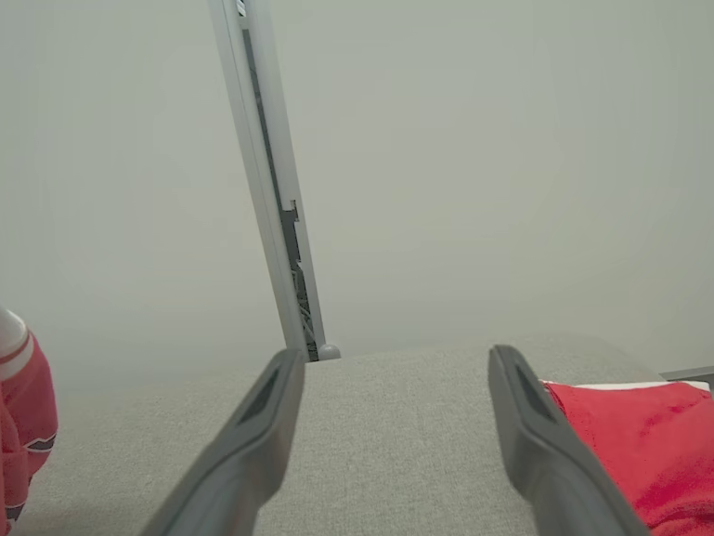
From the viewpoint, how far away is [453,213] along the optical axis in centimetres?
76.3

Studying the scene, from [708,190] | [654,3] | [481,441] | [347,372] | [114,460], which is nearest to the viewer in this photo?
[481,441]

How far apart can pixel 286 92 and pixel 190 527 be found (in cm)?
70.9

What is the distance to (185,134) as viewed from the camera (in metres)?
0.710

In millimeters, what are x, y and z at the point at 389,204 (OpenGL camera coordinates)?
(52, 100, -757)

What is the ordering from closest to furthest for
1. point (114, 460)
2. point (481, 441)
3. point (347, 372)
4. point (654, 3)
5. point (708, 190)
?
point (481, 441) → point (114, 460) → point (347, 372) → point (654, 3) → point (708, 190)

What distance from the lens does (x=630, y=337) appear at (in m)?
0.844

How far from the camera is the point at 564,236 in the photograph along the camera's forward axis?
780 mm

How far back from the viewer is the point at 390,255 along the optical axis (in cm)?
78.3

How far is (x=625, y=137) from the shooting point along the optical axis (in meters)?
0.734

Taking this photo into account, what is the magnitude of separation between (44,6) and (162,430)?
0.591m

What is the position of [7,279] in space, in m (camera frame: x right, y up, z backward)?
(-0.548, -0.019, -0.752)

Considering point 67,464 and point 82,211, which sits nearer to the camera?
point 67,464

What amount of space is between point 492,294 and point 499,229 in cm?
11.8

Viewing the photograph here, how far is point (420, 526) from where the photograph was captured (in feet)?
0.893

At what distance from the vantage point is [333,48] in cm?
68.9

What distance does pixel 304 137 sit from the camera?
2.377ft

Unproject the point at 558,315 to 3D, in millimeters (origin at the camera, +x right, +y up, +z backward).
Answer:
(374, -88, -826)

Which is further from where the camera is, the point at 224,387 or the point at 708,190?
the point at 708,190

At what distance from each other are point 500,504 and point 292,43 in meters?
0.646

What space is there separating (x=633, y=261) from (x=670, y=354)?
235 millimetres

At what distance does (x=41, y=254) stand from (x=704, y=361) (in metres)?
1.223

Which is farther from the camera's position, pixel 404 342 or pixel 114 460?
pixel 404 342
